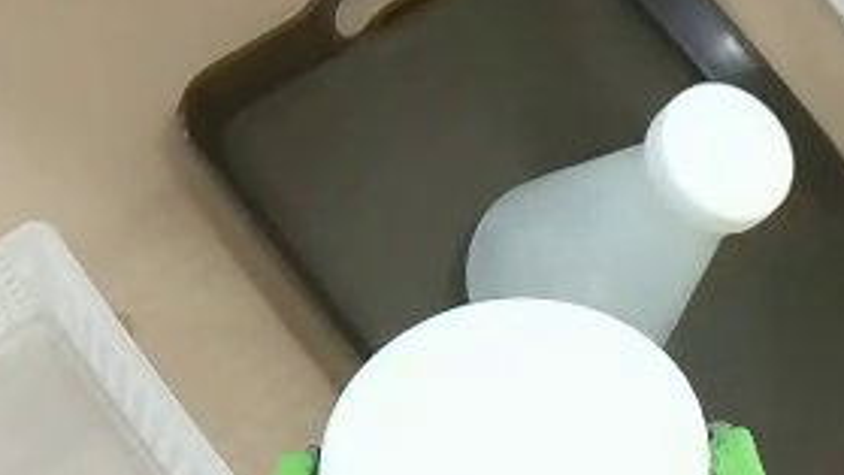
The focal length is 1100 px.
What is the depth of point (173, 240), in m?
0.487
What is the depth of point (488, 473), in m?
0.130
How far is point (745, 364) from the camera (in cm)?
54.6
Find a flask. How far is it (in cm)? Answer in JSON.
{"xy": [633, 225], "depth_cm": 40.0}
